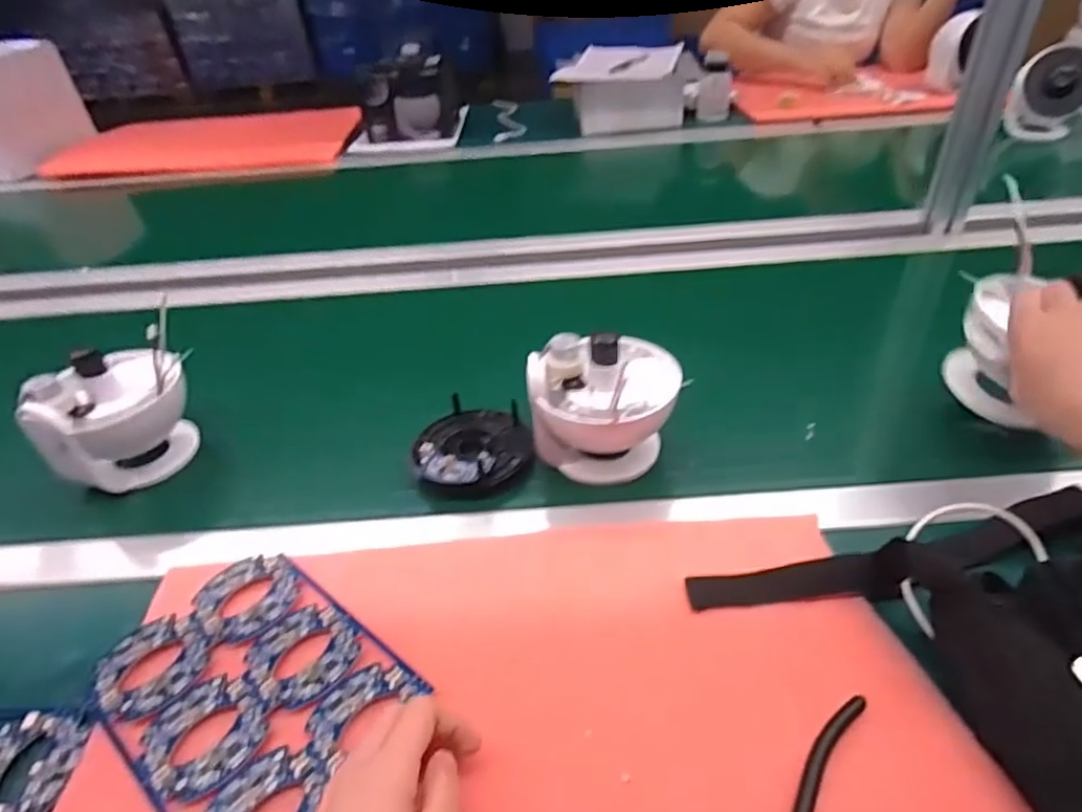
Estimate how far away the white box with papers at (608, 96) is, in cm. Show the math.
Endpoints: (550, 83), (680, 73)
True size ≈ 27.0 cm
Size in pixels = sqrt((680 - 550)^2 + (83 - 73)^2) = 130 px
Focal length ≈ 640 px
Depth = focal length * true size / size in pixels = 640 * 27.0 / 130 = 132.9 cm
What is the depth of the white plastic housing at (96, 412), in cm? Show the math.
Endpoints: (16, 425), (198, 426)
True size ≈ 15.6 cm
Size in pixels = sqrt((198 - 16)^2 + (426 - 425)^2) = 182 px
Depth = focal length * true size / size in pixels = 640 * 15.6 / 182 = 54.9 cm
